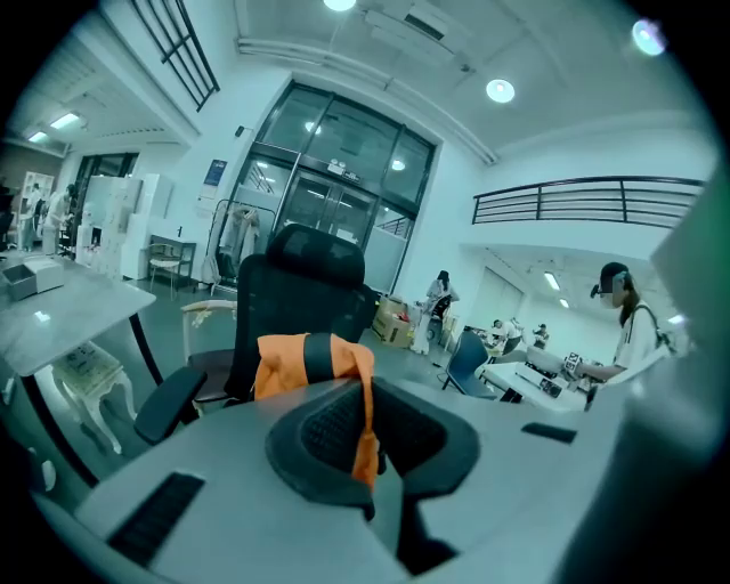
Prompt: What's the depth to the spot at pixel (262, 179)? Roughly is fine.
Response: 251 centimeters

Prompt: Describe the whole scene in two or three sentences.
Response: The camera looks across a grey table toward a black mesh chair, with a bright orange item with a dark band near the gripper. Behind it is a large white room with tall glass doors, a clothes rack, tables and a railed upper level. Several people are in the background, including one in a dark cap standing at a table on the right.

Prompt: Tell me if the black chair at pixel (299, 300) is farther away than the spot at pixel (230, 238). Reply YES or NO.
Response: NO

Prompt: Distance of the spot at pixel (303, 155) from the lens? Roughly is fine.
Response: 254 centimeters

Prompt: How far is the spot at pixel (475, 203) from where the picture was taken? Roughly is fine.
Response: 361 centimeters

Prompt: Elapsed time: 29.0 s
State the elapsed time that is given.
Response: 29.0 s

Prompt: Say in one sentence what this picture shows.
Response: A fisheye view of a bright, high-ceilinged workspace, with a black mesh chair and an orange cloth-like item behind a dark gripper in the foreground.

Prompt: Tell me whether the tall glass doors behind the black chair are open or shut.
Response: The glass doors appear to be shut.

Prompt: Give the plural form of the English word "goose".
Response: Geese

